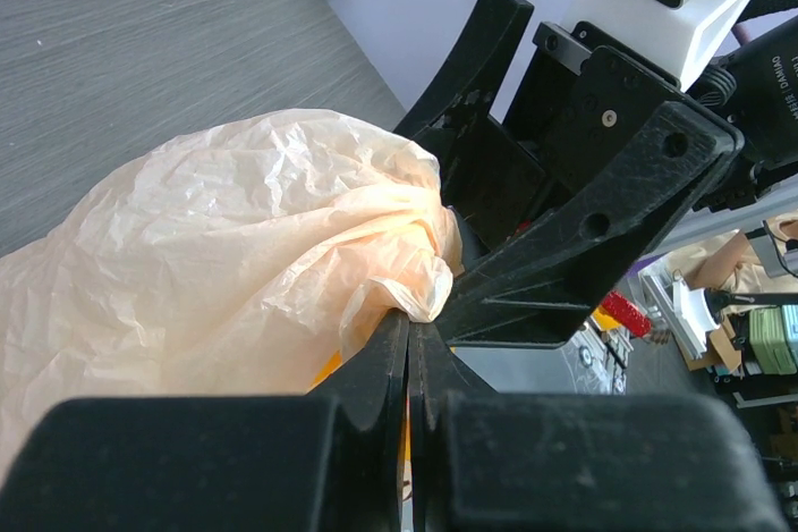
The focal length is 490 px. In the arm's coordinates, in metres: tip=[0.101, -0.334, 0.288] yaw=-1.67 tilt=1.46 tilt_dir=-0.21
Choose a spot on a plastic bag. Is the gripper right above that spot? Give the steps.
Plastic bag: pixel (222, 270)
Going straight down, the gripper lands at: (404, 321)
Gap right in the picture ≈ -0.047 m
Gap up in the picture ≈ 0.009 m
Picture right, in the arm's axes = (cos(yaw), sin(yaw)) = (cos(-1.67), sin(-1.67)) = (-0.099, -0.995)
Picture up, in the arm's axes = (-sin(yaw), cos(yaw)) = (0.995, -0.099)
Move = gap right × picture right + gap up × picture up = -0.047 × (-0.099, -0.995) + 0.009 × (0.995, -0.099) = (0.014, 0.046) m
New position = tip + move = (0.101, -0.334) + (0.014, 0.046) = (0.115, -0.288) m
Length of the move = √(0.014² + 0.046²) = 0.048 m
Lined up (within 0.02 m)? 0.048 ≥ 0.02, so no
